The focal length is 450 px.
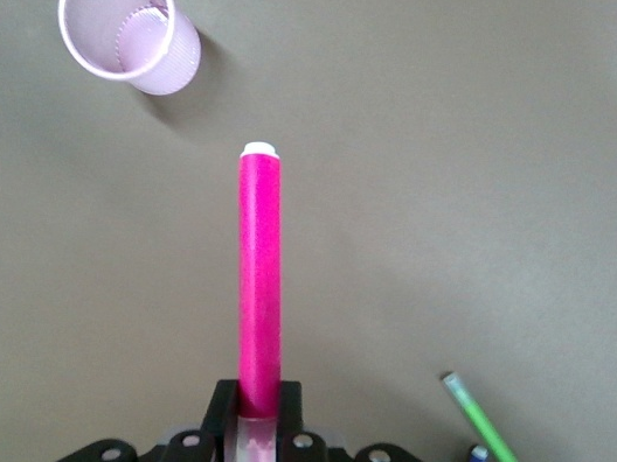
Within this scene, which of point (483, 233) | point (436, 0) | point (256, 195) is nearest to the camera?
point (256, 195)

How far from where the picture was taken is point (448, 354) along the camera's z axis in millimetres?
480

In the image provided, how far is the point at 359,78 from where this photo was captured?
43.9 centimetres

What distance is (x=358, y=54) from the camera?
436 mm

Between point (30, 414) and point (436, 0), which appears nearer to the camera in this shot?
point (436, 0)

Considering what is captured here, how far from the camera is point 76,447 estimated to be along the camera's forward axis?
19.58 inches

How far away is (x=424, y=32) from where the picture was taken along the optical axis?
43.3 cm

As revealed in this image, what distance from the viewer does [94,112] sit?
444 mm

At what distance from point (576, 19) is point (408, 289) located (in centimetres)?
29.2

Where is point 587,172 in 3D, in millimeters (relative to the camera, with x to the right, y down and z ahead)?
(269, -57, 451)

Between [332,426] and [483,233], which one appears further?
[332,426]

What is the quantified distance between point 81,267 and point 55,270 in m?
0.029

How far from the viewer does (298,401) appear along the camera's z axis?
0.470 ft

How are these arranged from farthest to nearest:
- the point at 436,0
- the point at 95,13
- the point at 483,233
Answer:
the point at 483,233
the point at 436,0
the point at 95,13

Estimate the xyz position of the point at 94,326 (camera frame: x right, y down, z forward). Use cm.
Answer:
(-23.4, 10.4, 47.6)

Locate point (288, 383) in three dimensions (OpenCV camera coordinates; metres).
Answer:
(-0.007, 0.053, 0.155)

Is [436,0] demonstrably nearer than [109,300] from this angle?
Yes

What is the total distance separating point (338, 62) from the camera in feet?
1.434

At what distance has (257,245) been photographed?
14.8cm

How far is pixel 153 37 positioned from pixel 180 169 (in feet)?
0.410

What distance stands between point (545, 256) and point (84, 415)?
527mm

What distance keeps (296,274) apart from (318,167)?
0.365 feet

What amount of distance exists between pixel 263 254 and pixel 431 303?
0.360 metres
